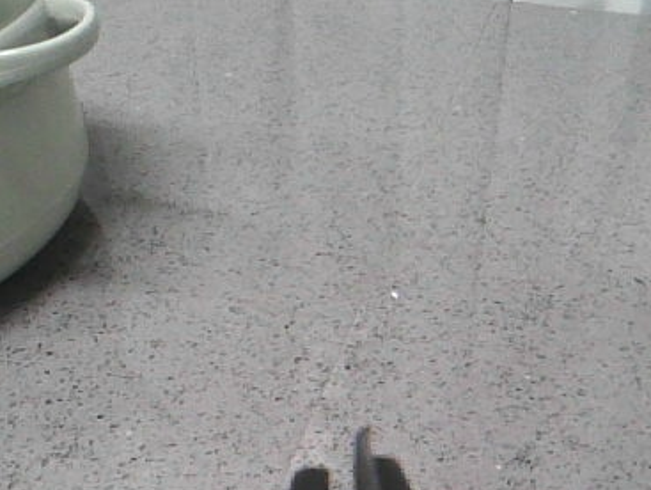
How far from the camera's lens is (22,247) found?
1.295 ft

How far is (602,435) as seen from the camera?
0.339 metres

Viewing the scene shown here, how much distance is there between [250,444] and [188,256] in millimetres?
130

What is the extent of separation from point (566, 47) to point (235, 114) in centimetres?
25.9

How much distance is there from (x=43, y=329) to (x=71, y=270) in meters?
0.044

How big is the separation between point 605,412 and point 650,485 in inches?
1.47

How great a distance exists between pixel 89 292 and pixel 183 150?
14.0 centimetres

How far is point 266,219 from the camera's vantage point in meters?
0.464

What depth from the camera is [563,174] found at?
1.648 ft

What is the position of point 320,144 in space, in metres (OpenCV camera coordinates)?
(-0.003, -0.060, 0.531)

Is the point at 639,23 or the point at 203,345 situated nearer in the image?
the point at 203,345

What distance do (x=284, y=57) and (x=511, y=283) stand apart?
29.1 cm

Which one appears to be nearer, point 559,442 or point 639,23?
point 559,442

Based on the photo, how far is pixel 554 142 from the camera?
53.4cm

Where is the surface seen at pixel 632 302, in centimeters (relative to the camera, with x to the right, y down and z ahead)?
(14.3, 2.7, 40.7)

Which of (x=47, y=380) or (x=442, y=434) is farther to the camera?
(x=47, y=380)

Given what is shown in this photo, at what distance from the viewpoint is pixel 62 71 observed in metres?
0.408

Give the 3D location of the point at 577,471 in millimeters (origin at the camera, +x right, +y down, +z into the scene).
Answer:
(95, 85, 324)

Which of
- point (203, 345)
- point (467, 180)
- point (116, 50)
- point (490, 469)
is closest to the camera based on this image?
point (490, 469)

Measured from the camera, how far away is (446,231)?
1.492 ft

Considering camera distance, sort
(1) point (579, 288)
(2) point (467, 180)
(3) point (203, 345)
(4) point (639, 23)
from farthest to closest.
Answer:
(4) point (639, 23) → (2) point (467, 180) → (1) point (579, 288) → (3) point (203, 345)

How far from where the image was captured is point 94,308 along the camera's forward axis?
404 millimetres

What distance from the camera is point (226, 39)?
66.1cm
